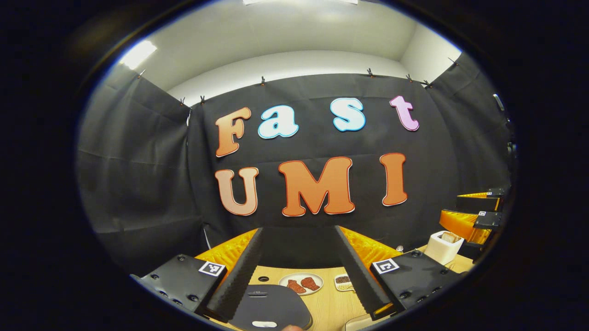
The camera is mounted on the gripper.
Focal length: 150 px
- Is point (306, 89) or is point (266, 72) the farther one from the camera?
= point (266, 72)
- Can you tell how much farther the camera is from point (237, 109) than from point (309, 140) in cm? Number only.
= 16.1
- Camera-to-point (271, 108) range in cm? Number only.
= 81.7
